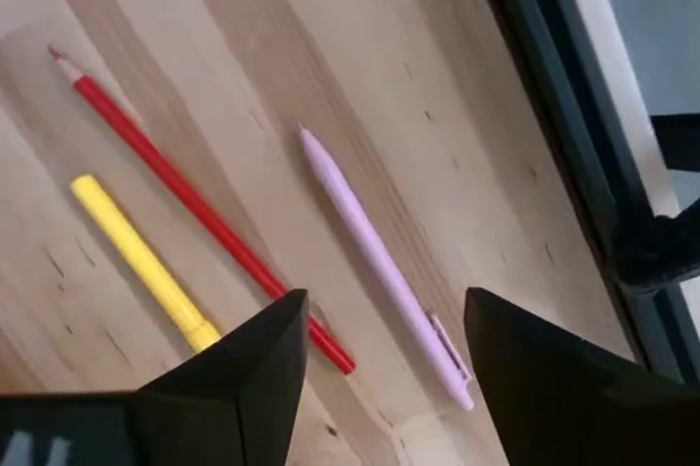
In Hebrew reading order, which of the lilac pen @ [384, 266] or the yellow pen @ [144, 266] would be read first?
The lilac pen

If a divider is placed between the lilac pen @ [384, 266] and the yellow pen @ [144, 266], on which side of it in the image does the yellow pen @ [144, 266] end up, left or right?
Left

